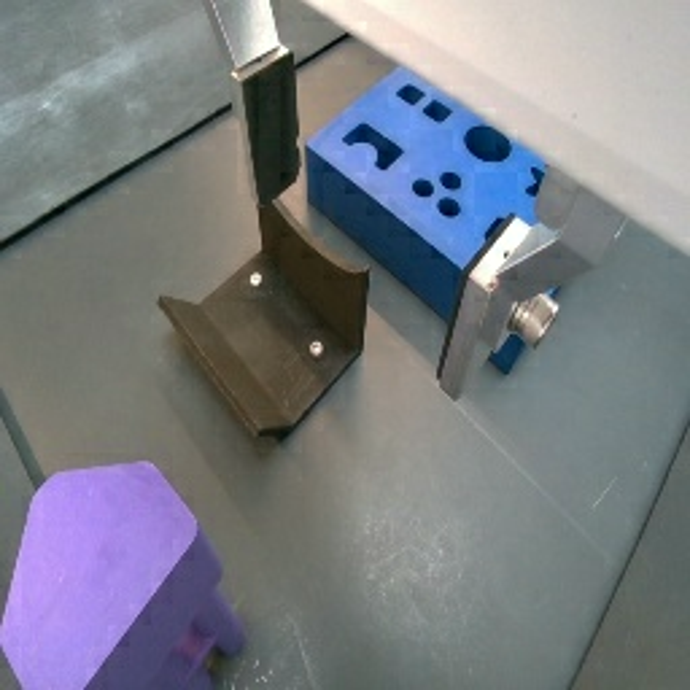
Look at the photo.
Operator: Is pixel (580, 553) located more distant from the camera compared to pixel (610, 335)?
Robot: No.
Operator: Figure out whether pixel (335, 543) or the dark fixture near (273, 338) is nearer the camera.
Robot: Pixel (335, 543).
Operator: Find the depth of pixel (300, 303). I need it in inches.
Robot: 13.9 inches.
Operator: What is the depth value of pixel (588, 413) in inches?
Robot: 12.6 inches.
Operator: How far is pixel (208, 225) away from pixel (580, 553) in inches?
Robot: 14.4 inches.
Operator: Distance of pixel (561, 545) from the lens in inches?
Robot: 10.9 inches.
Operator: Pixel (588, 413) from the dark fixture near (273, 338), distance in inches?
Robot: 9.8 inches.
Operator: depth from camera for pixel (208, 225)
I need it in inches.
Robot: 15.9 inches.
